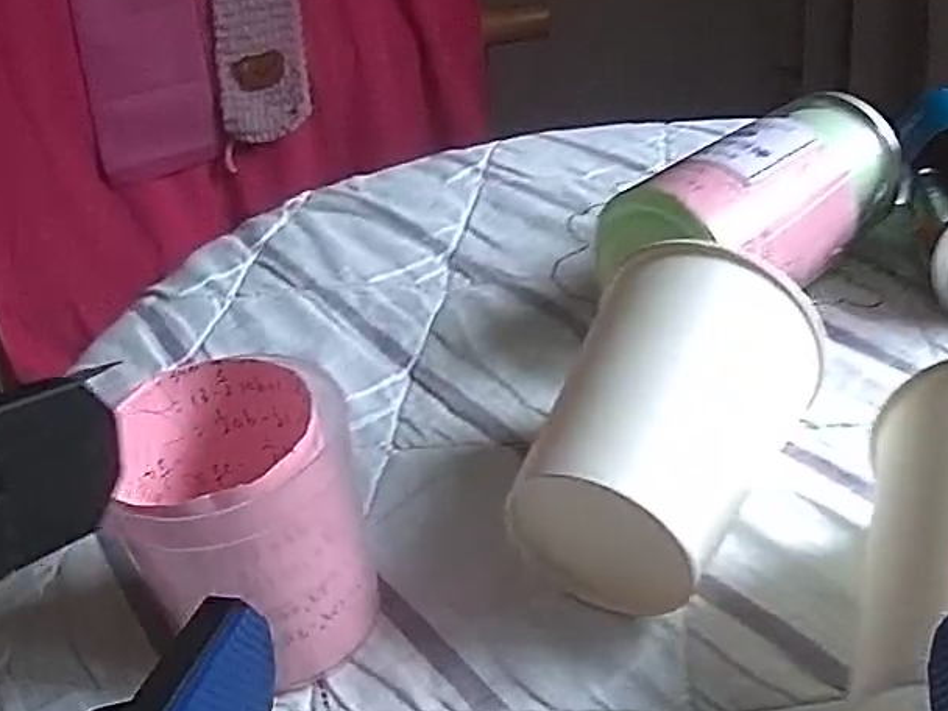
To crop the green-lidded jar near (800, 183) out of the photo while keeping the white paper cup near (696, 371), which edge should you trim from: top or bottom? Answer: top
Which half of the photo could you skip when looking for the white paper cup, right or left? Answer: left
